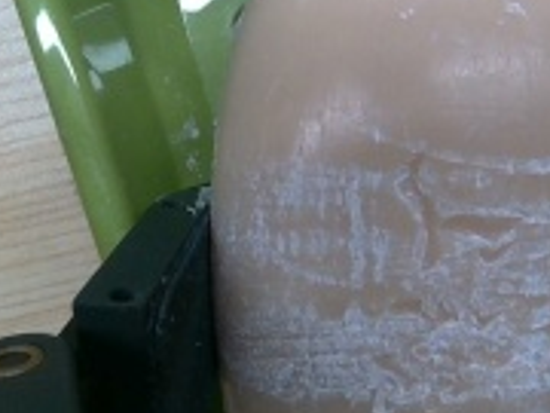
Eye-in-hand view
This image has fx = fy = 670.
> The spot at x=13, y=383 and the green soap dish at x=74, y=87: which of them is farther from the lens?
The farther one is the green soap dish at x=74, y=87.
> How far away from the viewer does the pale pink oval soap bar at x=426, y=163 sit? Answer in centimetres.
6.3 centimetres or so.
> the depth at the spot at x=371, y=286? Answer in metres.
That's 0.067 metres.
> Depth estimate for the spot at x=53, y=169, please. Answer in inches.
Its depth is about 5.5 inches.
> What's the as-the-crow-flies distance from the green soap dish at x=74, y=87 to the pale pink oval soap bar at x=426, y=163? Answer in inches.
The distance is about 2.2 inches.
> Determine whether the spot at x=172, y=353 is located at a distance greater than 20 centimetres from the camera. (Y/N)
N
